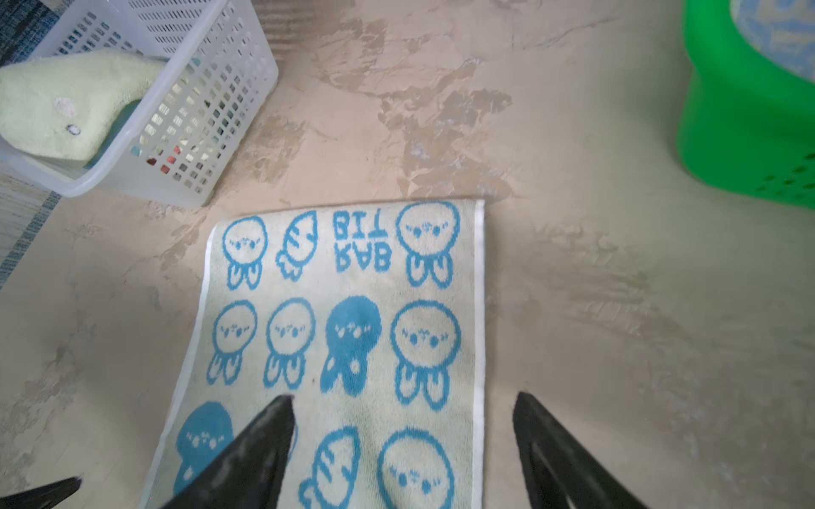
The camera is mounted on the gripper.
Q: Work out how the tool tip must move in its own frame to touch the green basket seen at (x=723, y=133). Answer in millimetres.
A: Right 165 millimeters / up 72 millimeters / forward 92 millimeters
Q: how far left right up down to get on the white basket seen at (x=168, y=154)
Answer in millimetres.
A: Left 215 millimeters / up 43 millimeters
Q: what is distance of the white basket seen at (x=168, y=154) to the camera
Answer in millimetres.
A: 266 millimeters
